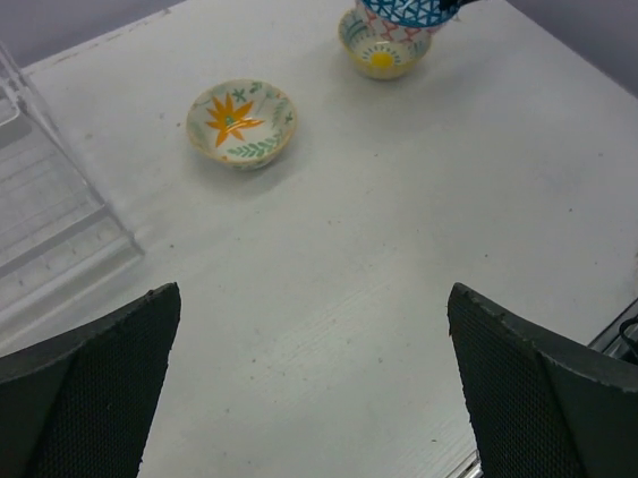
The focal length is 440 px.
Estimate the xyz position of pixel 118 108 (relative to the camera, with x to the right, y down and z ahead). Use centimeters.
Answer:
(-25.5, -16.7, 56.9)

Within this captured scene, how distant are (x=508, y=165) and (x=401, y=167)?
0.437 ft

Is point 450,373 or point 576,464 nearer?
point 576,464

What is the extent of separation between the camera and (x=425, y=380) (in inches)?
16.55

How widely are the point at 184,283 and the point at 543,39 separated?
61.0 centimetres

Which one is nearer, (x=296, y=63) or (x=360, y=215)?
(x=360, y=215)

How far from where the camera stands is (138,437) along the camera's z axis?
11.5 cm

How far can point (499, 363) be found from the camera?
103mm

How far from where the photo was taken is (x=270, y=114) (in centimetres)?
53.6

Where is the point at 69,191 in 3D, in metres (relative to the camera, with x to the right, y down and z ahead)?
(-0.285, -0.054, 0.512)

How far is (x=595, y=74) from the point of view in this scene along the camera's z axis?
24.08 inches

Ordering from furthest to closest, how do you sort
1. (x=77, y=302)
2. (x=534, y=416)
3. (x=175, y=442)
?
(x=77, y=302) → (x=175, y=442) → (x=534, y=416)

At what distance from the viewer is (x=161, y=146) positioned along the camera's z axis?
0.54 metres

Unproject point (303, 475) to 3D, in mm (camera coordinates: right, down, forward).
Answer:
(-14, 207, 384)

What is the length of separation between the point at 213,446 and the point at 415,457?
0.594ft

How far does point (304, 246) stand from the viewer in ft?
1.59

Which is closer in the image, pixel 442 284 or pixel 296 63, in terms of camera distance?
pixel 442 284

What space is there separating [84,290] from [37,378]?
427mm

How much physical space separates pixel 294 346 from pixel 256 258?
0.337 feet

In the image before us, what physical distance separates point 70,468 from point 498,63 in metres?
0.68

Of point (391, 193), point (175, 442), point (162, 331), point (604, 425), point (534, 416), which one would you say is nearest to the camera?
point (604, 425)

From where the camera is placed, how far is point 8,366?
3.19 inches

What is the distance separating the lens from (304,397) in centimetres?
41.3
